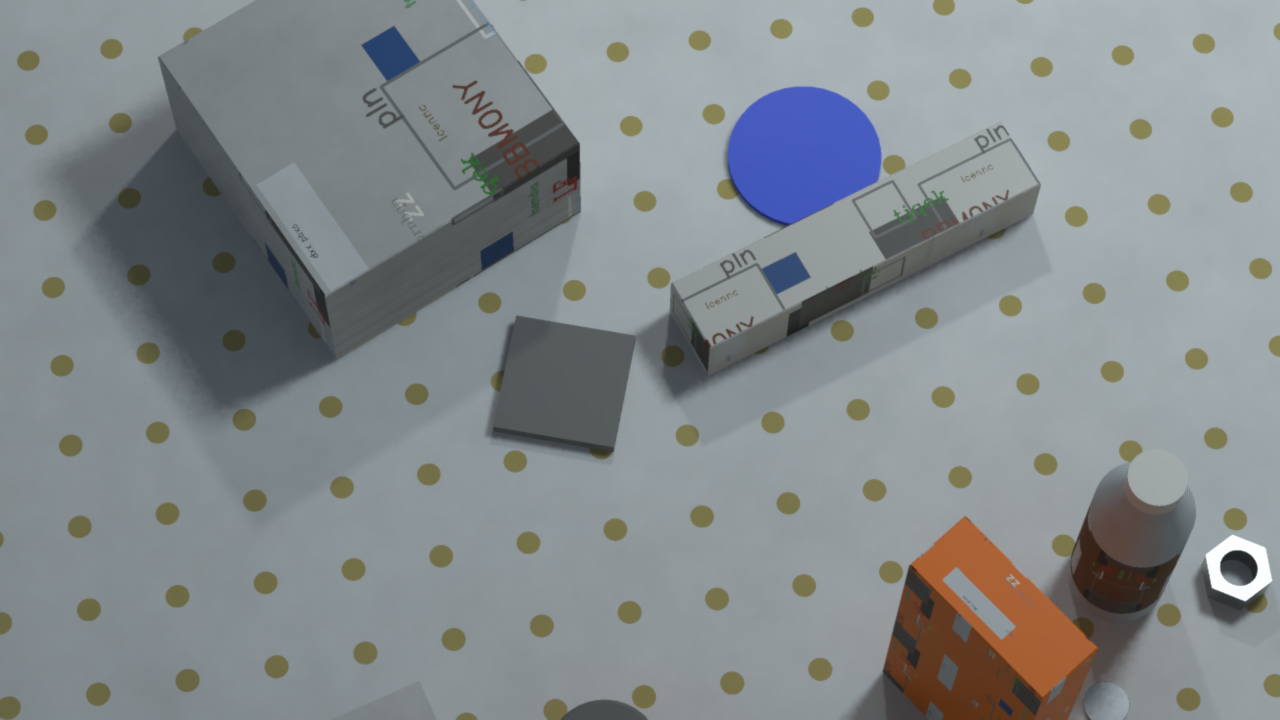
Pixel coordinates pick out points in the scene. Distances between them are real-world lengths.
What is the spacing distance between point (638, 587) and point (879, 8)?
0.376 metres

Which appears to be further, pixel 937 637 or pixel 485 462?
pixel 485 462

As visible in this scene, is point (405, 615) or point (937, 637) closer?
point (937, 637)

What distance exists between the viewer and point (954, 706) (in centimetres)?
178.8

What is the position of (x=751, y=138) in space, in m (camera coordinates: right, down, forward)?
(0.063, -0.125, 1.966)

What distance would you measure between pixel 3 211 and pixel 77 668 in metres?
0.272

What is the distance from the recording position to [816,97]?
6.483 feet

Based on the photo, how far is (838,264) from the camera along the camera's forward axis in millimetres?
1897

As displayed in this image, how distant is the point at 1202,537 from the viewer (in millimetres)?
1883

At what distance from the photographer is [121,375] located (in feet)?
6.274

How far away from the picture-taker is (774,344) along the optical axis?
1.923m

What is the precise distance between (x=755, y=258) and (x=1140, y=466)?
270 millimetres

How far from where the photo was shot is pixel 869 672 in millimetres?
1852

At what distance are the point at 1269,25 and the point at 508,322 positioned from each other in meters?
0.472

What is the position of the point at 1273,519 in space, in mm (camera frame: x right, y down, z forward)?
(342, 86, 1887)

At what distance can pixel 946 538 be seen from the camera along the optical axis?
1.694 m
